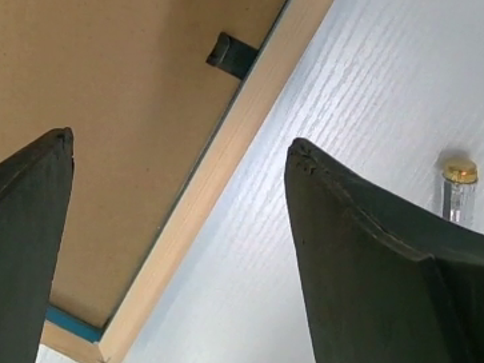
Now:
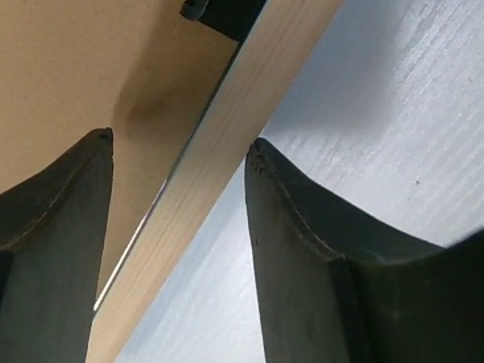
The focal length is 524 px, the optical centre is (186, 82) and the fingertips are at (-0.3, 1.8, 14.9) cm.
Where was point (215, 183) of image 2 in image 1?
[224, 174]
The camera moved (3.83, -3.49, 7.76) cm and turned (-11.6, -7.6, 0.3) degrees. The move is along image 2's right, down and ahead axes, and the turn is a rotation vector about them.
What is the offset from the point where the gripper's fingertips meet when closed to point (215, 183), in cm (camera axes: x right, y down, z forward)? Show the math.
Same point in image 1: (224, 174)
Lens distortion: small
Corrected for the turn = (224, 174) rotated by (11.6, 7.6, -0.3) degrees = (294, 67)
Shift in y = 67 − 183 = -116 px
Pixels from centre = 67 − 82 = -15 px
Depth = (focal length × move down − pixels from centre × move ahead) ÷ shift = (524 × (-3.49) − (-15) × 7.76) ÷ (-116) = (-1828.76 − (-116.4)) ÷ (-116) = -1712.36 ÷ (-116) = 14.8 cm
Right of the camera = (x − centre x) × depth ÷ focal length = (215 − 186) × 14.8 ÷ 524 = 0.8 cm
Down from the camera = (y − centre y) × depth ÷ focal length = (183 − 82) × 14.8 ÷ 524 = 2.9 cm
Offset = (right, down, depth) − fingertips = (0.8, 2.9, 14.8) − (-0.3, 1.8, 14.9) = (1.1, 1.1, -0.1) cm
Between the fingers? yes
